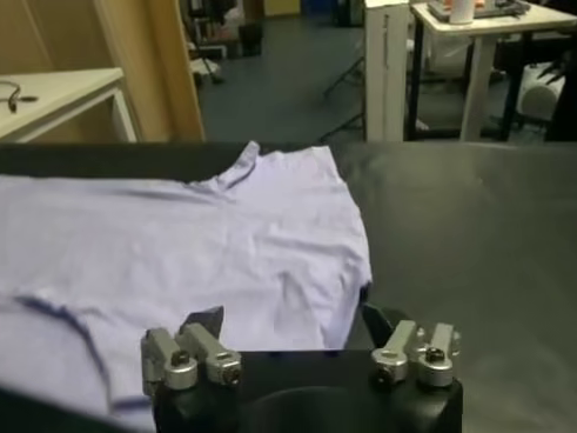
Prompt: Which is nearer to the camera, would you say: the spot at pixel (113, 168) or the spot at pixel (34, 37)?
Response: the spot at pixel (113, 168)

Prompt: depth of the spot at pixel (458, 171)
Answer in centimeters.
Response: 47.4 cm

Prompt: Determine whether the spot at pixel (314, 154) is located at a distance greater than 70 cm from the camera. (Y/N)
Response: N

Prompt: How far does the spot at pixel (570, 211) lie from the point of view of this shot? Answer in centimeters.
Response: 39.2 cm

